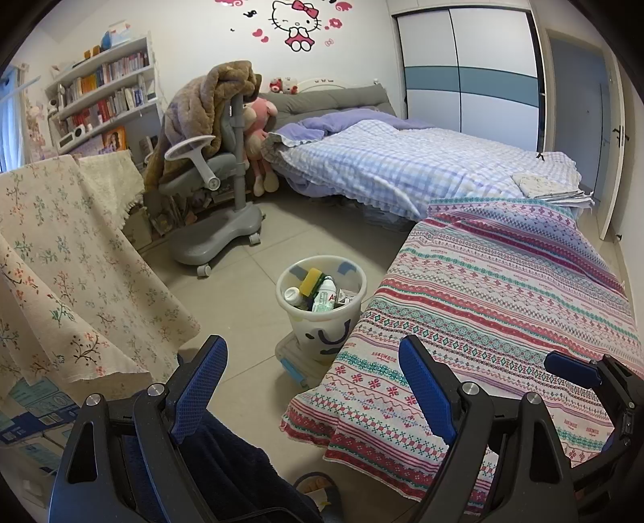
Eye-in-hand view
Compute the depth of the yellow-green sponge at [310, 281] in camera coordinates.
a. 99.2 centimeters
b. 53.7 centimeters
b.

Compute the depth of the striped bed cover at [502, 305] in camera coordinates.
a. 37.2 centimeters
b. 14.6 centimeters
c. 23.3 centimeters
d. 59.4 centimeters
a.

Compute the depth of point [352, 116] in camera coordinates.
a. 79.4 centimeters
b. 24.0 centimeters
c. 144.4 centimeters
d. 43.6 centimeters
c.

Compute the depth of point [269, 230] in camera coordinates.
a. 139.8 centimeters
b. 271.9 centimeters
a.

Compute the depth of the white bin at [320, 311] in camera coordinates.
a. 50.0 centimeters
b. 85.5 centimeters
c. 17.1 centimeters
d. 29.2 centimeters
a.

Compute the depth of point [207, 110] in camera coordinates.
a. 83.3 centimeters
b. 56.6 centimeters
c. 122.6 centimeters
a.

